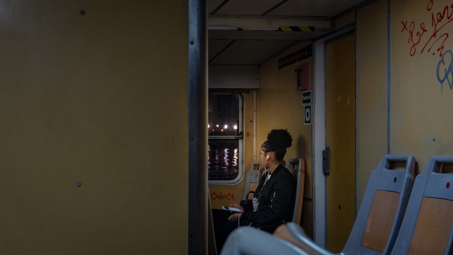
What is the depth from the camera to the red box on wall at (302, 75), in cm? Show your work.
Opposite edges: (302, 64), (303, 90)
True span parallel to the image plane ~ 31.9 cm
Apparent span = sqrt((303 - 302)**2 + (90 - 64)**2) = 26 px
Focal length ~ 500 px
Depth = focal length * true span / apparent span = 500 * 31.9 / 26 = 613.5 cm
